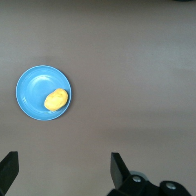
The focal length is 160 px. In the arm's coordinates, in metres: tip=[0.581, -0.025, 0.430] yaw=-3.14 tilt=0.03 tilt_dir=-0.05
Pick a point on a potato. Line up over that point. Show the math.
Potato: pixel (56, 99)
Spot straight below the gripper: (75, 101)
Offset right in the image ≈ -0.065 m
Offset up in the image ≈ 0.014 m
Image right, in the arm's axes = (cos(yaw), sin(yaw)) = (cos(-3.14), sin(-3.14)) = (-1.000, -0.002)
Image up, in the arm's axes = (-sin(yaw), cos(yaw)) = (0.002, -1.000)
Move = offset right × image right + offset up × image up = -0.065 × (-1.000, -0.002) + 0.014 × (0.002, -1.000) = (0.065, -0.014) m
Target = tip + move = (0.581, -0.025) + (0.065, -0.014) = (0.646, -0.039) m
Length of the move = √(0.065² + (-0.014)²) = 0.066 m
Lined up before moving (within 0.02 m)? 0.066 ≥ 0.02, so no
